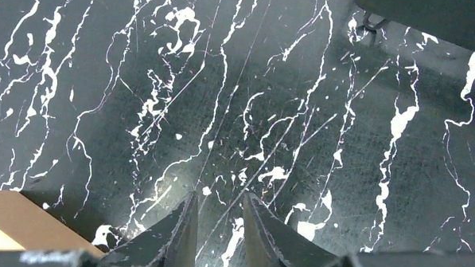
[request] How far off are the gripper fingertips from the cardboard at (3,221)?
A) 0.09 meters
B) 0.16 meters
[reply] B) 0.16 meters
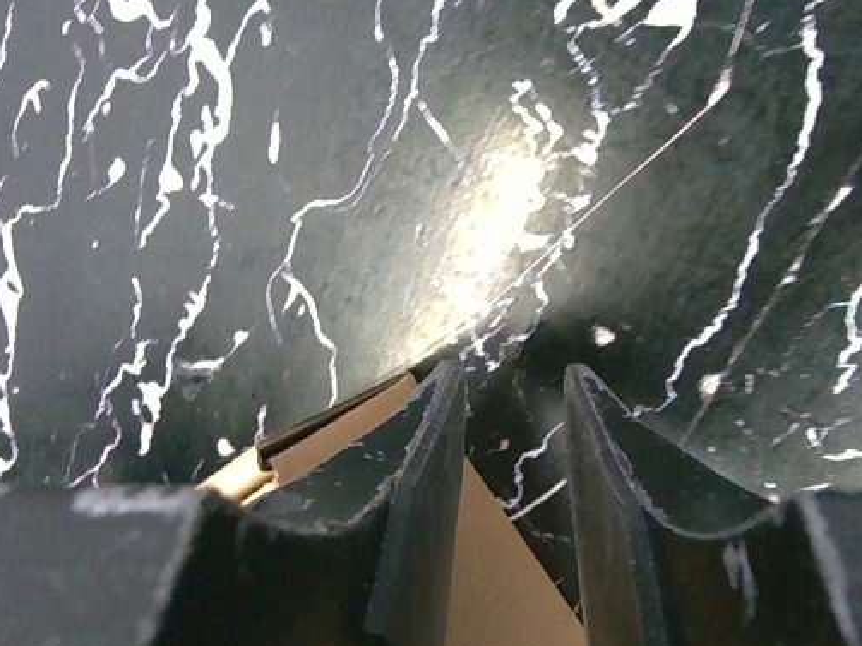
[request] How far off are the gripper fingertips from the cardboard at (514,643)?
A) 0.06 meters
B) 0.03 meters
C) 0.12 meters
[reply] A) 0.06 meters
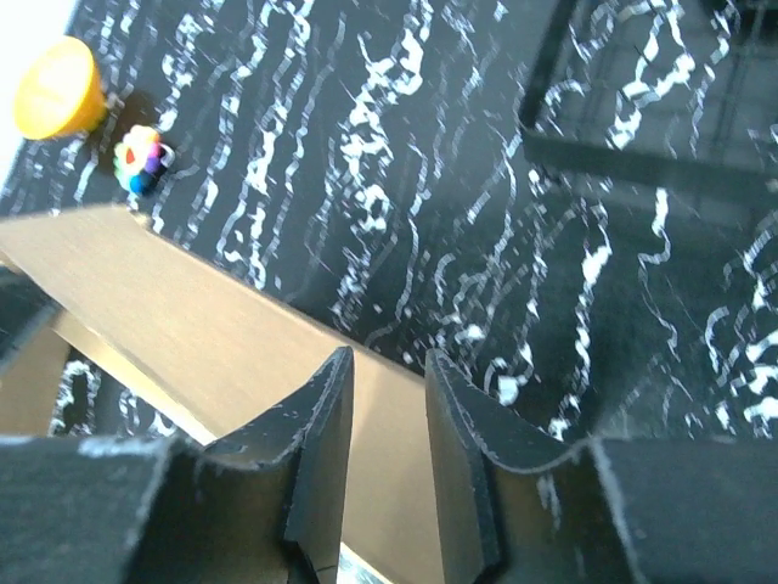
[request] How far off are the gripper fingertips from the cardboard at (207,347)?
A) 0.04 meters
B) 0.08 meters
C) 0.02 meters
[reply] B) 0.08 meters
